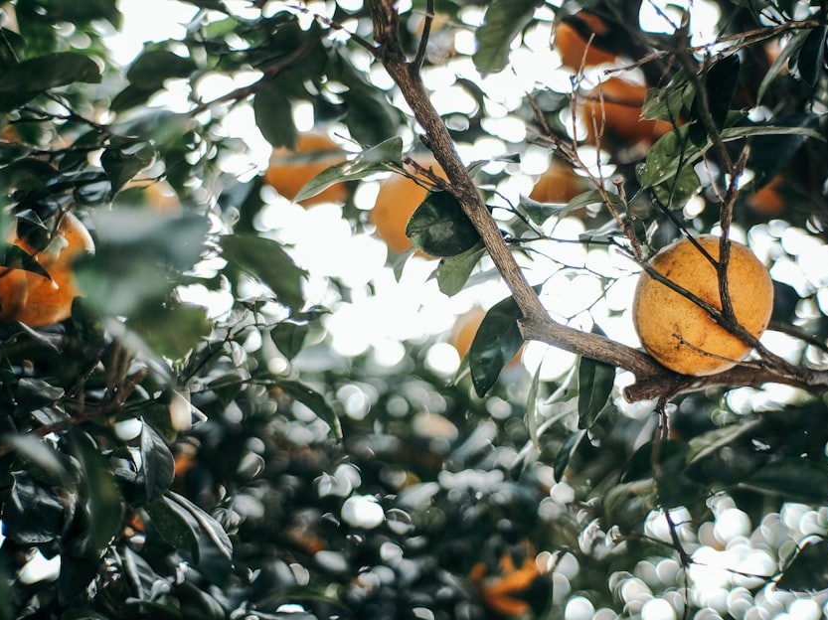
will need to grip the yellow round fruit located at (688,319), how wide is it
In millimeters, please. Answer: 73 millimetres
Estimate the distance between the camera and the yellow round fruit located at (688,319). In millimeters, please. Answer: 500 millimetres
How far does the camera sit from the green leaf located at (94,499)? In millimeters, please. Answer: 405 millimetres
